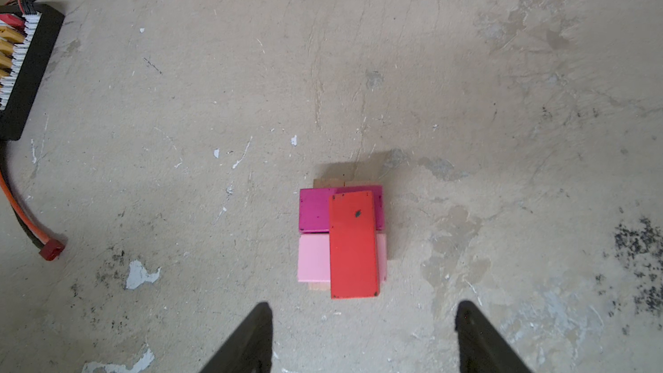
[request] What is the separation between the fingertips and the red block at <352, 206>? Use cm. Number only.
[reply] 10.4
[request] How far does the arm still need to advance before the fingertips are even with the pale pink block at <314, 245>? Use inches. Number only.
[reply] 3.8
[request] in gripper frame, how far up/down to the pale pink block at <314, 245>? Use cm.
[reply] down by 6.2
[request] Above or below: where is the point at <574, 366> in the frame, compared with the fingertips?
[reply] below
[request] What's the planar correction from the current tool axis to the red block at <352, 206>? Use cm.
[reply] left by 0.4; down by 3.3
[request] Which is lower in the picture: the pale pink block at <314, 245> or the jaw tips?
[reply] the jaw tips
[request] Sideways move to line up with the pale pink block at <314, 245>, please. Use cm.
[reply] left by 3.1
